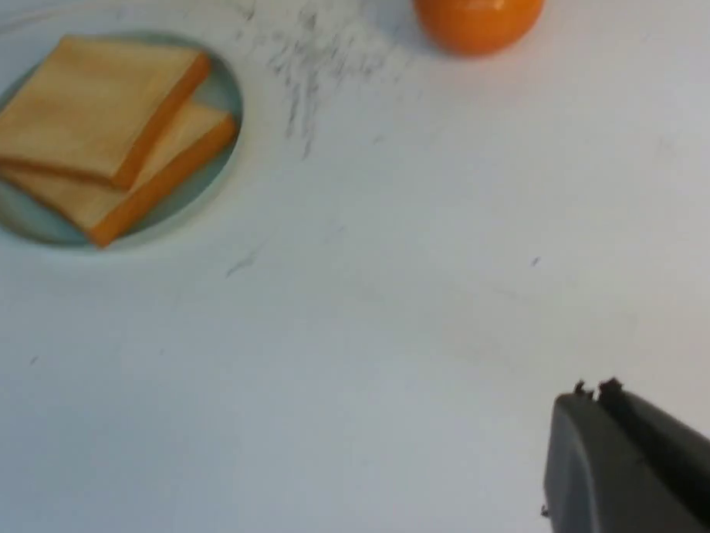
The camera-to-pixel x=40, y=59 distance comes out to 20.8 in.
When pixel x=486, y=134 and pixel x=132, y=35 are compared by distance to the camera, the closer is pixel x=486, y=134.
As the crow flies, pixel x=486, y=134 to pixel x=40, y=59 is 13.5 in.
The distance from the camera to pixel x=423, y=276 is 15.3 in.
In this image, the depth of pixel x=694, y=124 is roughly 16.3 in.
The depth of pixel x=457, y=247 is 15.5 in.
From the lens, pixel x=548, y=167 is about 16.3 in away.
